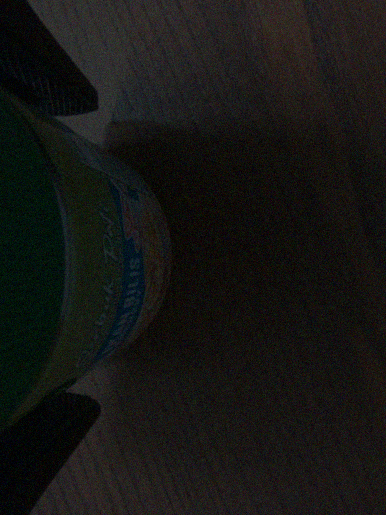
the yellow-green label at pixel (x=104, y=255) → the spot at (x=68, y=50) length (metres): 0.08
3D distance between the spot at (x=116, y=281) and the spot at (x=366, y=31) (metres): 0.10
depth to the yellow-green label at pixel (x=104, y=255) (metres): 0.07
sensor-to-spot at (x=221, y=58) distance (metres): 0.11
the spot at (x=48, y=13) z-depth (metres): 0.12
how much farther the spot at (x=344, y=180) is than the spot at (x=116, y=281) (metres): 0.02
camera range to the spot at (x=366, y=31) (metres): 0.10
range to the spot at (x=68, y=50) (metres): 0.12
